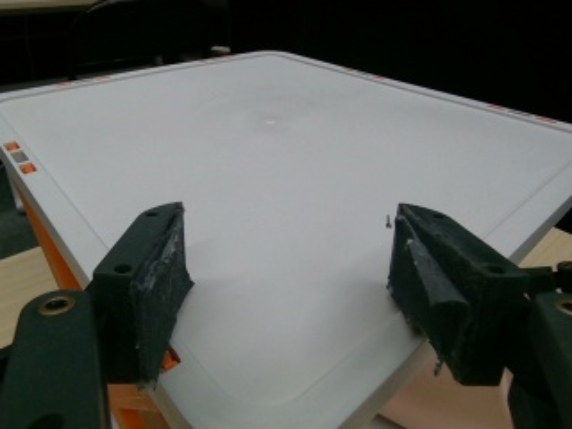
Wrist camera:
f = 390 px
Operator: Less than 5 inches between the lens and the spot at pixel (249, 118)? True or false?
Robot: false
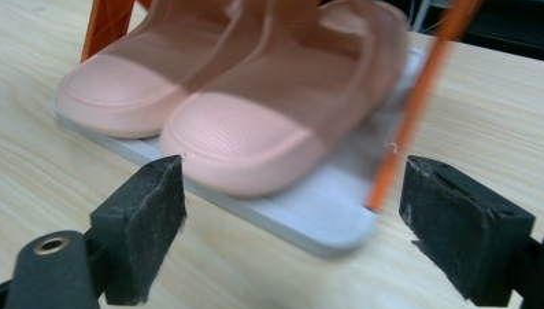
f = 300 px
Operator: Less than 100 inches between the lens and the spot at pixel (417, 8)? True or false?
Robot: true
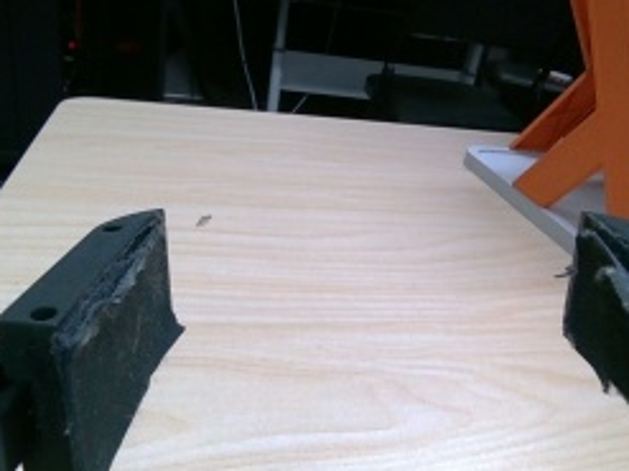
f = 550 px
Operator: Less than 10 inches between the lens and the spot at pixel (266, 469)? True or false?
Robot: true
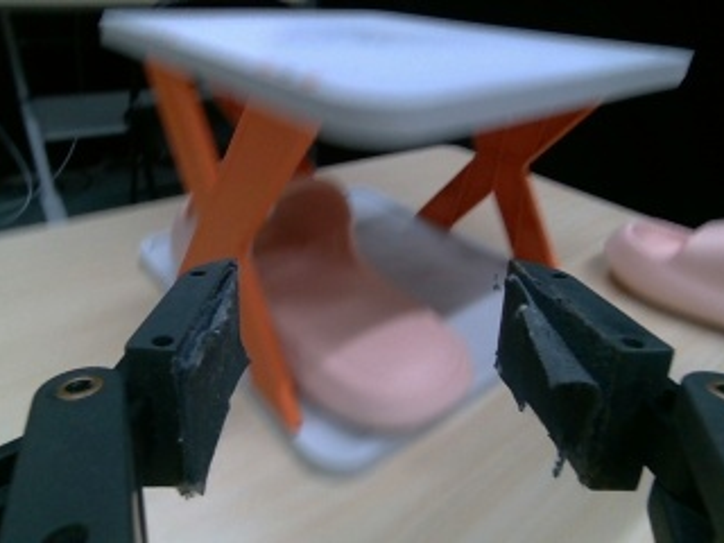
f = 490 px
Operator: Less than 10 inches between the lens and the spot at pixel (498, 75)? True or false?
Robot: true
